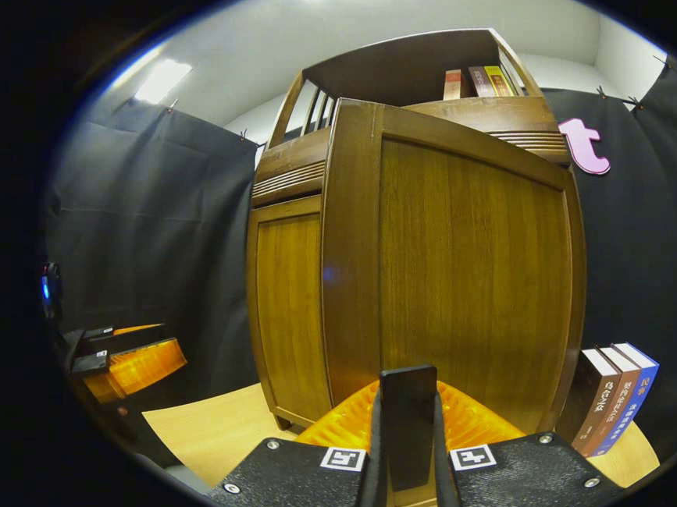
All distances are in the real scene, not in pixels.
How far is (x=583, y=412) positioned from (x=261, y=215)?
2.515ft

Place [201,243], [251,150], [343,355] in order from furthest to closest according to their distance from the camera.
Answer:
[251,150], [201,243], [343,355]

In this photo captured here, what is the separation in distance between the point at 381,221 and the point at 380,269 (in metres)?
0.035

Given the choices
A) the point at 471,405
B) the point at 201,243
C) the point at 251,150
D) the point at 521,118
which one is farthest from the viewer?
the point at 251,150

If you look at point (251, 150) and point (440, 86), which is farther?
point (251, 150)

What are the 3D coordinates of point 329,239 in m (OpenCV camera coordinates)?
(-0.006, -0.010, 0.155)

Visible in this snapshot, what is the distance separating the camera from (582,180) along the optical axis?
0.493 m

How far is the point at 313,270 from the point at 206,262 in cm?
90.6

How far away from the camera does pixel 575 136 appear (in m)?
0.497

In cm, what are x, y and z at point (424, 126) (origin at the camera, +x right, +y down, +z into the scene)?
(6.1, -11.6, 16.6)

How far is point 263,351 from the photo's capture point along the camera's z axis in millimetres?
495

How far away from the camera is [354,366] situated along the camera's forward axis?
147mm

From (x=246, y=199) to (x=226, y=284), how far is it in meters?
0.546

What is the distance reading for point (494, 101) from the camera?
10.30 inches

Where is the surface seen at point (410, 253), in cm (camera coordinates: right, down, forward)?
(4.7, 0.0, 15.9)

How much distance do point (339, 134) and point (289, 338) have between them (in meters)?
0.410

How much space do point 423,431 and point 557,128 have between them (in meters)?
0.422

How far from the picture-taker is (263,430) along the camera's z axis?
1.641ft

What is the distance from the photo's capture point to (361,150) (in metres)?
0.163

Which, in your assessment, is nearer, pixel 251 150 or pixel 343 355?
pixel 343 355

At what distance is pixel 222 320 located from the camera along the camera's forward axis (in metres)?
1.097

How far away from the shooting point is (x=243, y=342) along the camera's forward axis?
115.3cm
